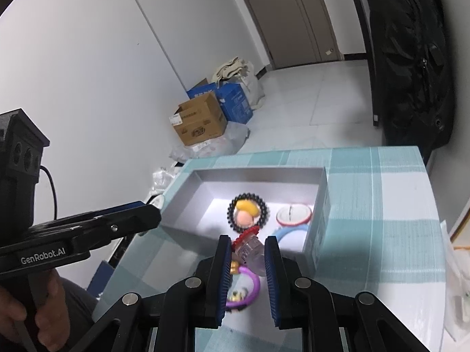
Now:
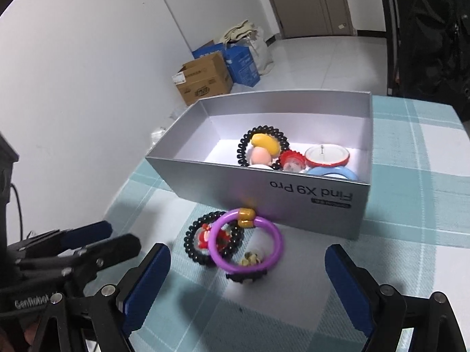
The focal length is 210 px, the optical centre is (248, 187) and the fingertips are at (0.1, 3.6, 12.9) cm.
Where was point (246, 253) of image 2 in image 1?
[234, 292]
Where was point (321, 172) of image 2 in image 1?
[286, 231]
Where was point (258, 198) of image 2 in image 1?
[242, 252]
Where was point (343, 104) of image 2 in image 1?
[304, 176]
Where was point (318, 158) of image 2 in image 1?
[286, 218]
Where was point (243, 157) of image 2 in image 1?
[231, 218]
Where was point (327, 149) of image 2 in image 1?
[294, 209]
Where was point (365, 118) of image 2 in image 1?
[320, 186]
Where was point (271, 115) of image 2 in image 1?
[252, 183]
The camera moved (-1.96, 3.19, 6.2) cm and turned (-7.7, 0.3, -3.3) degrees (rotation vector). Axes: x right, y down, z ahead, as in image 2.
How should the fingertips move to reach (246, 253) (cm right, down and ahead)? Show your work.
Same point in image 1: (234, 292)
Lens distortion: too large to triangulate
Depth ≈ 14.7 cm
Right of the camera ≈ -0.1 cm
Down from the camera ≈ 4.8 cm
From the fingertips = (right, down, depth) - fingertips = (-0.1, 4.8, 14.7) - (0.1, 3.6, 12.9) = (-0.2, 1.2, 1.8) cm
Between the fingers? maybe
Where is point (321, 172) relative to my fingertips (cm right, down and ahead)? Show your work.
Same point in image 1: (286, 231)
Lens distortion: small
Corrected for the turn = (286, 231) rotated by (7.7, -0.3, 3.3) degrees = (282, 204)
Parallax in x = 282 - 321 = -39 px
Pixels from centre = 282 - 248 = 34 px
Depth = (focal length · move right - pixels from centre · move ahead) / parallax = (210 · (-1.96) - 34 · 6.2) / (-39) = (-411.6 - 210.8) / (-39) = -622.4 / (-39) = 16.0 cm
Right of the camera ≈ 5.8 cm
Down from the camera ≈ -1.2 cm
From the fingertips = (right, down, depth) - fingertips = (5.8, -1.2, 16.0) - (0.1, 3.6, 12.9) = (5.7, -4.8, 3.1) cm
Between the fingers? no
